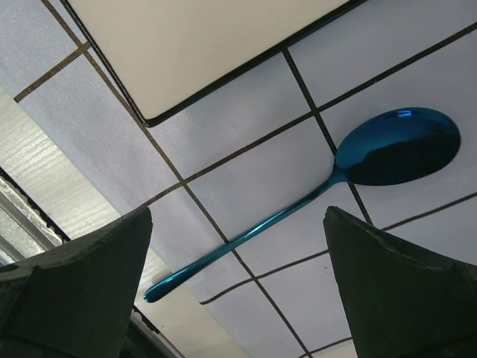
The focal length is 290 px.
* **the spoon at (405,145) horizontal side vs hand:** Right.
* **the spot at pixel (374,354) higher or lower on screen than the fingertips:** Lower.
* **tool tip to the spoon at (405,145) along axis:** 2 centimeters.
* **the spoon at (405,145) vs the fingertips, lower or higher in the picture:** Higher.
